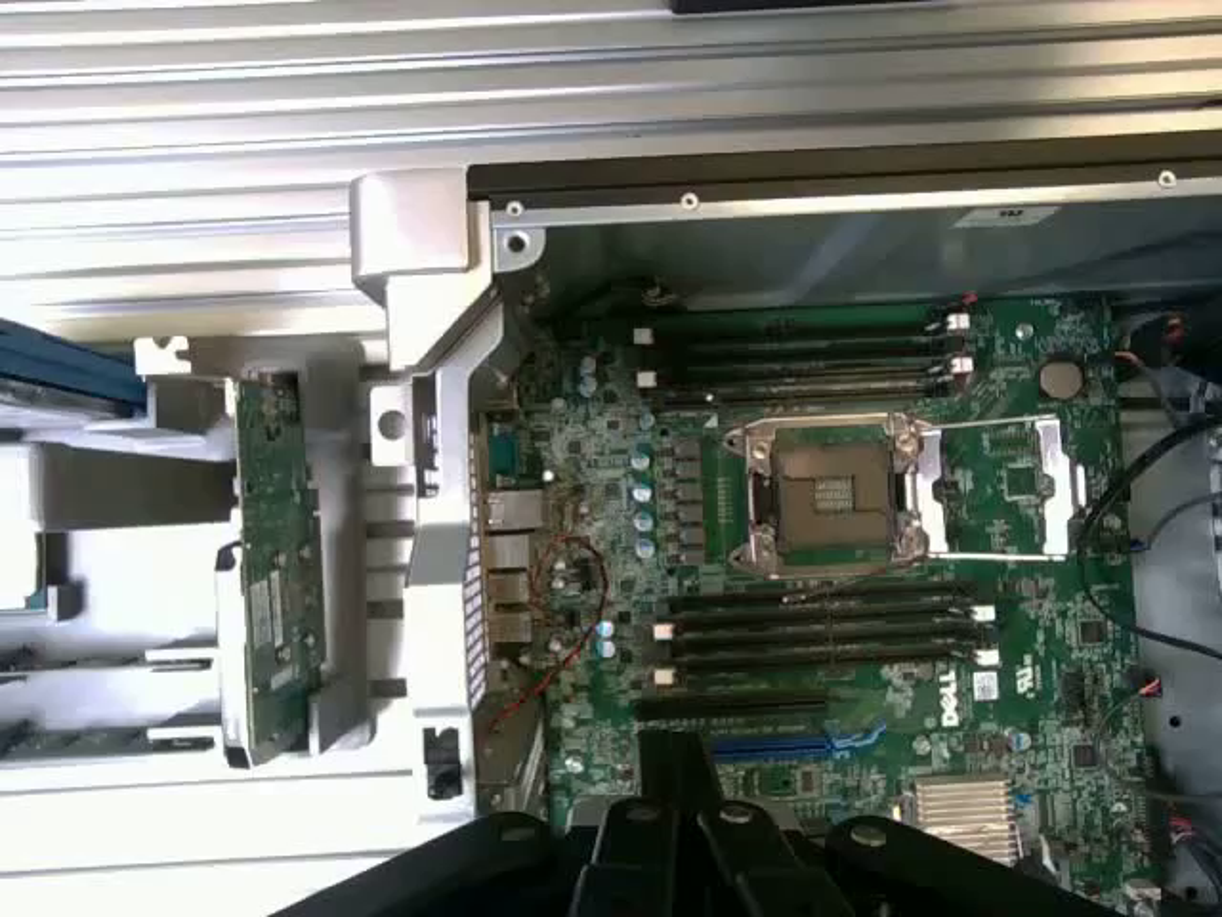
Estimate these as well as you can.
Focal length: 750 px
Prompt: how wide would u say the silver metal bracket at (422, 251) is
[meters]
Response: Approximately 0.040m.

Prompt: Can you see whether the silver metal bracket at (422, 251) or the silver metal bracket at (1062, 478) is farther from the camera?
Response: The silver metal bracket at (1062, 478).

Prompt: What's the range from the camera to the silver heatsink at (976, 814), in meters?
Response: Approximately 0.348m.

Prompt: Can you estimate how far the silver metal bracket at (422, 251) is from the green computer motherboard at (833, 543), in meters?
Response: Approximately 0.239m.

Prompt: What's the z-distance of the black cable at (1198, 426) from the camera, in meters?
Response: Approximately 0.328m.

